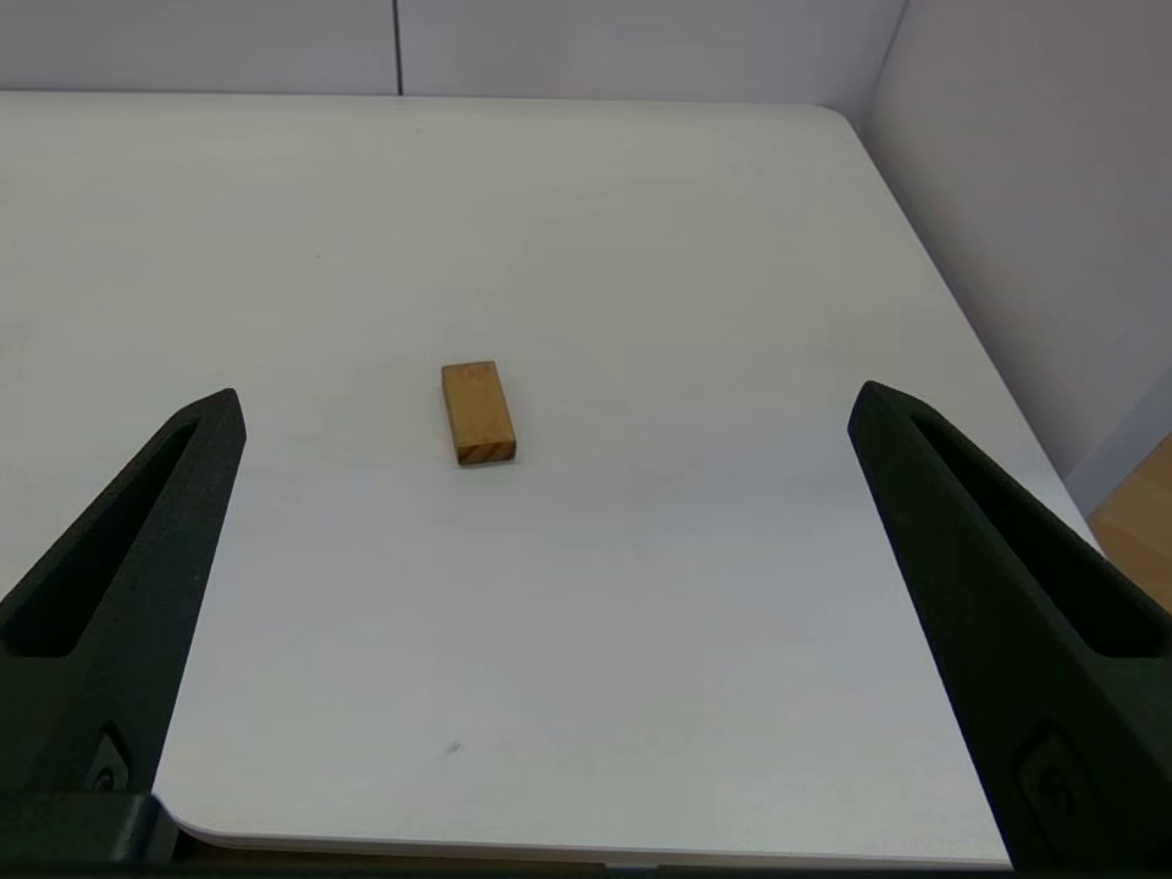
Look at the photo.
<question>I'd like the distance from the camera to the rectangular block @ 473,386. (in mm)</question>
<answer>410 mm</answer>
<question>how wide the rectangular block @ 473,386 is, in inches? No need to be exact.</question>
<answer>1 in</answer>
